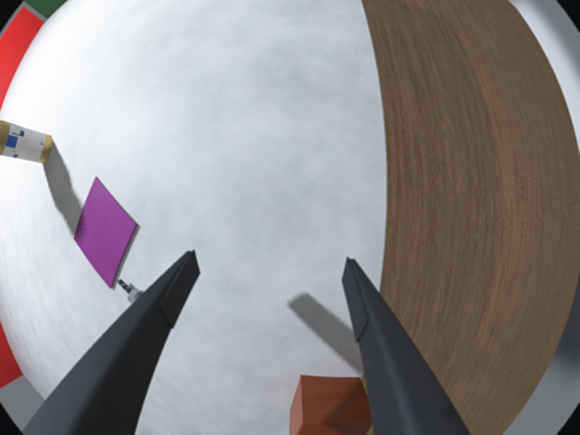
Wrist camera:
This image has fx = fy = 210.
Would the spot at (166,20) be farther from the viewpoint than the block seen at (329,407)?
Yes.
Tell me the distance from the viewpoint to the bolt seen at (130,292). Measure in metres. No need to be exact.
Approximately 0.13 metres.
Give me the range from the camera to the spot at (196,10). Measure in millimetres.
Approximately 141 millimetres.
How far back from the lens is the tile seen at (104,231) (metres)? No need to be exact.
Approximately 0.14 metres.
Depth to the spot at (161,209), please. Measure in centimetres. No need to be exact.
Approximately 14 centimetres.
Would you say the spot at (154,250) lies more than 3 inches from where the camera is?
Yes.
